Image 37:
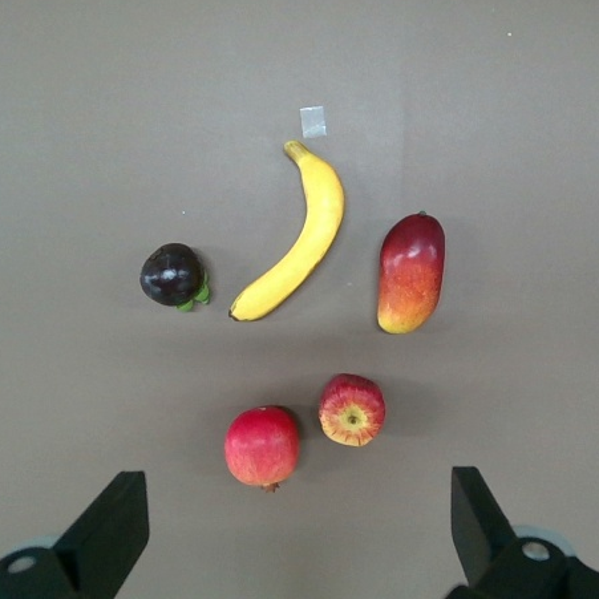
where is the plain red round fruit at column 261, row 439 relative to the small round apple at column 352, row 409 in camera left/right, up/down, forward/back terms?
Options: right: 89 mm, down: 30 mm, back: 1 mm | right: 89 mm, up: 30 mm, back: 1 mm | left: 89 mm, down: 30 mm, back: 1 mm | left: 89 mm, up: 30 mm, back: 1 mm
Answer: left: 89 mm, down: 30 mm, back: 1 mm
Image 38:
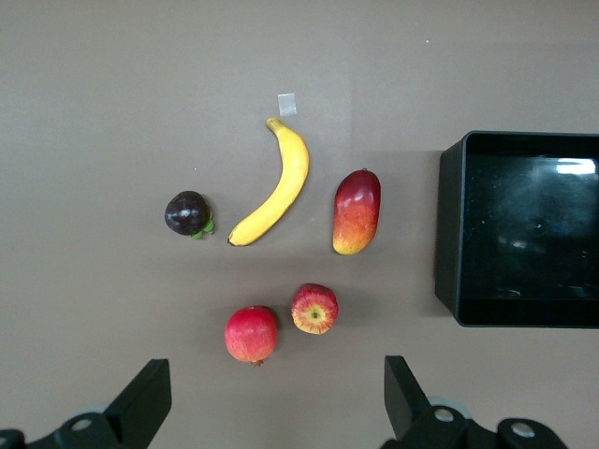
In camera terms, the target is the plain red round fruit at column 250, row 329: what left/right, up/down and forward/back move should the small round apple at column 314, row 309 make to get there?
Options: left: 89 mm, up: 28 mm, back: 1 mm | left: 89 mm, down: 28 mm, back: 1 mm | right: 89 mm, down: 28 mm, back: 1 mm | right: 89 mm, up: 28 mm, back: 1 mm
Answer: left: 89 mm, down: 28 mm, back: 1 mm
